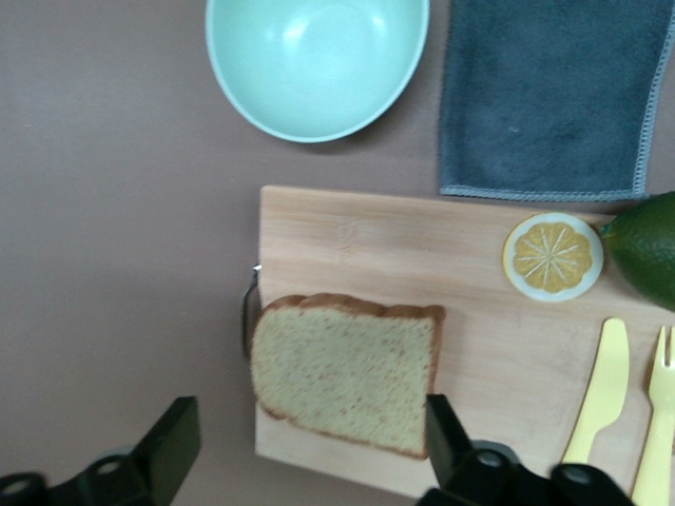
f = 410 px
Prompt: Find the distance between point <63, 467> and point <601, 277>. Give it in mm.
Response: 559mm

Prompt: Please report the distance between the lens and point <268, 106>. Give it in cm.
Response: 26.6cm

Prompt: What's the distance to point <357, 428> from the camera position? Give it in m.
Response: 0.311m

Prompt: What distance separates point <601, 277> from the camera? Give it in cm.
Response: 25.6cm

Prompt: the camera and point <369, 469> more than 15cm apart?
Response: yes

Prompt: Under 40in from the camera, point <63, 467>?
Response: yes

